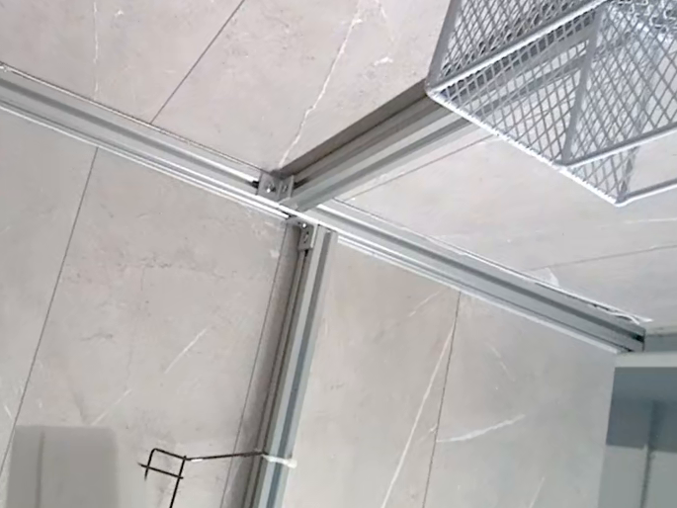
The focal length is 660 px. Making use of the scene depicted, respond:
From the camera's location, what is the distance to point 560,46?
1.435ft

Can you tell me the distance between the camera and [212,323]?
790 mm

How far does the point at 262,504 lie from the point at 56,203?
0.398 m

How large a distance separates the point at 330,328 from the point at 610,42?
0.488 metres

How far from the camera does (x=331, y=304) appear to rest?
34.21 inches

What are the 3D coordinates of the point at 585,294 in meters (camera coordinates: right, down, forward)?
(0.288, 0.050, 1.010)

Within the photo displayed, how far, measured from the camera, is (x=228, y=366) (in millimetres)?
793

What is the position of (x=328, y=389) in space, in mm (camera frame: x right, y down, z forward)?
(-19, 154, 850)

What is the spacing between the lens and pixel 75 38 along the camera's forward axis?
59.7cm

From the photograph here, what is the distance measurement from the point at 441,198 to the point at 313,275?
158 millimetres

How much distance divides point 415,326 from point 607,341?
28.0 cm

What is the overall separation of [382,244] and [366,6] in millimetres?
410

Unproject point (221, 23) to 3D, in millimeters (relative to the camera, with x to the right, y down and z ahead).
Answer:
(-97, -179, 556)

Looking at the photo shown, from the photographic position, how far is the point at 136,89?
0.678 metres

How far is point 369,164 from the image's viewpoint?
2.236 ft

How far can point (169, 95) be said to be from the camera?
0.680 meters

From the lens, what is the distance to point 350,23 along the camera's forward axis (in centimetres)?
54.0

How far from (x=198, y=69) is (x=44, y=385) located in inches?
14.01
